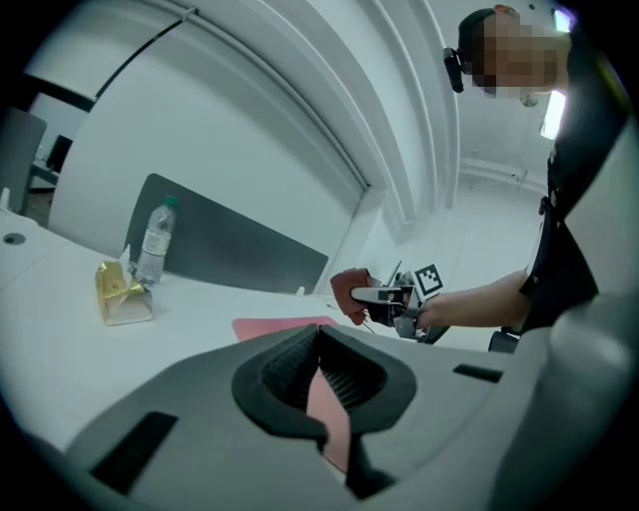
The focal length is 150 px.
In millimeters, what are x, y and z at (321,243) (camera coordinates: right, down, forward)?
(11, -89, 1163)

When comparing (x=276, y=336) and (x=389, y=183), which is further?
(x=389, y=183)

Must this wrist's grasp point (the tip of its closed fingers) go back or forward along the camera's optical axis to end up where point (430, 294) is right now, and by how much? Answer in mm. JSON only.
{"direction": "forward", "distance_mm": 140}

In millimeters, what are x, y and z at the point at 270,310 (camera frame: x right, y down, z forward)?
(-170, 191, 476)

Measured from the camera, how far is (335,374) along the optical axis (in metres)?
0.09

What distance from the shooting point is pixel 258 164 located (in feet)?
2.14

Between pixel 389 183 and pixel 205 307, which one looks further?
pixel 389 183

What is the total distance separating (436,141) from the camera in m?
1.29

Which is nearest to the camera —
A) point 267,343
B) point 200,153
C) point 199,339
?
point 267,343

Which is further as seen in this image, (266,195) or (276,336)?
(266,195)

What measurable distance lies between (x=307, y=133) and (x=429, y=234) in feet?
6.68

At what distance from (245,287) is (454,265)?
234.3 centimetres

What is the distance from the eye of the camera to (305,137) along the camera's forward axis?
2.561 feet

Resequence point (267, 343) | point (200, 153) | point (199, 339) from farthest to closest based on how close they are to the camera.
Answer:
point (200, 153), point (199, 339), point (267, 343)

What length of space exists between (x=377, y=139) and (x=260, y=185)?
101.8cm

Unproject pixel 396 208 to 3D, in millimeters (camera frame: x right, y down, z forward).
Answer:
(935, -569, 1686)

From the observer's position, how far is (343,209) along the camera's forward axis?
4.061 ft

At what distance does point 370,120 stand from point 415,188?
1139mm

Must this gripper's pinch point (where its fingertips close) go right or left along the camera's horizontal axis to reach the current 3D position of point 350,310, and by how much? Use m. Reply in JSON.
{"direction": "right", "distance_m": 0.057}

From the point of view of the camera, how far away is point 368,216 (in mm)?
1292

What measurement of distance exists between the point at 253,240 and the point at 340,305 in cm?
36.4

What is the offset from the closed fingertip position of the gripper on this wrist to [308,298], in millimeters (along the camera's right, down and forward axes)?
(-76, 189, 685)

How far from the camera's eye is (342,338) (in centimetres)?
8.4

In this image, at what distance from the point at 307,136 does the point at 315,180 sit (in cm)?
28.6

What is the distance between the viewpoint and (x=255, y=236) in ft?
1.61

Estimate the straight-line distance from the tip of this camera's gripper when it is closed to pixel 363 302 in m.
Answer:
0.22

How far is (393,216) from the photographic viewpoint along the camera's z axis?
1.67 m
